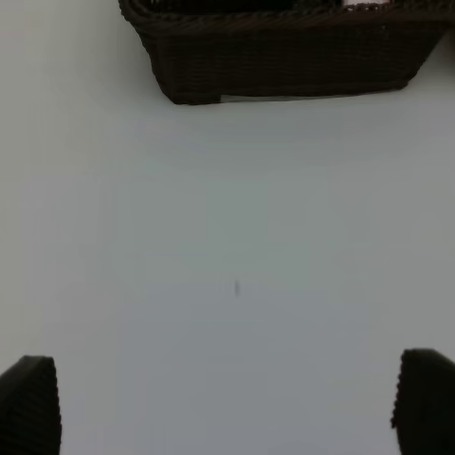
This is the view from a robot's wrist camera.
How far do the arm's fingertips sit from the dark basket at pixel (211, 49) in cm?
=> 40.0
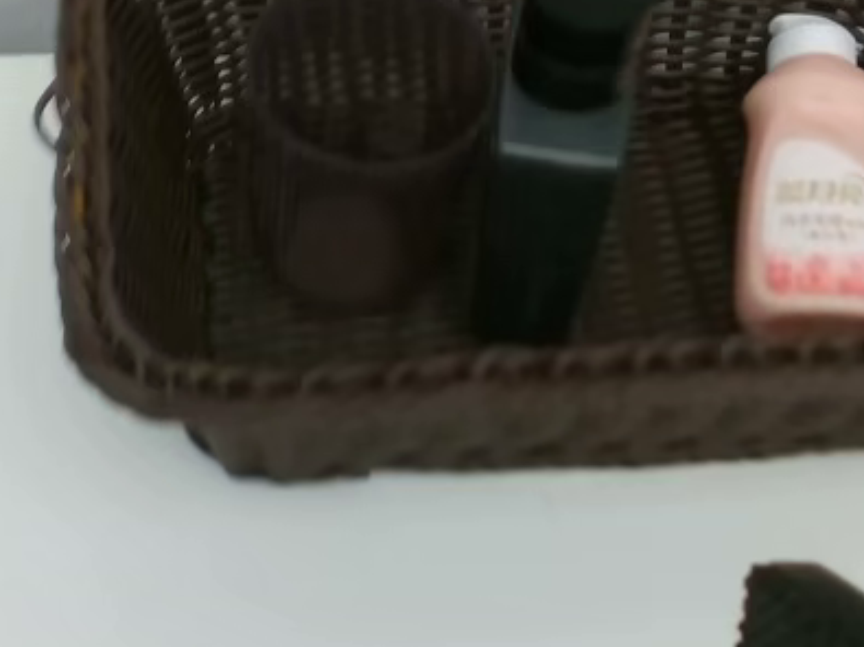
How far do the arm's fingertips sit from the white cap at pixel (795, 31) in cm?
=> 38.9
